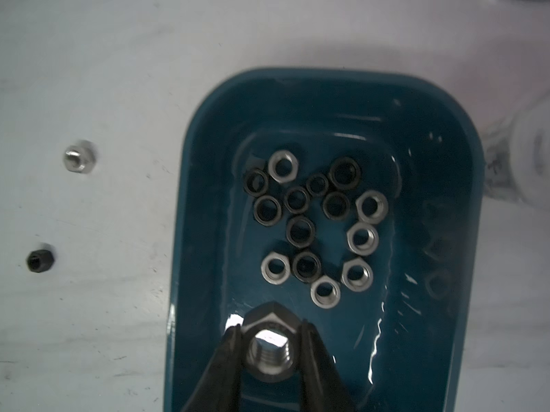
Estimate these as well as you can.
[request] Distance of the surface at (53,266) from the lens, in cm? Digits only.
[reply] 21.5
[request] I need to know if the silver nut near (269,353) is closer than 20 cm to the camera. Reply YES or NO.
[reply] YES
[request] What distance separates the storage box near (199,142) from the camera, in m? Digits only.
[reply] 0.143
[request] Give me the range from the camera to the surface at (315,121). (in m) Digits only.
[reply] 0.178
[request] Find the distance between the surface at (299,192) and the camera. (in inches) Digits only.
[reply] 7.3
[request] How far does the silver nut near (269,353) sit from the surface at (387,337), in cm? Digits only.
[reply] 13.2
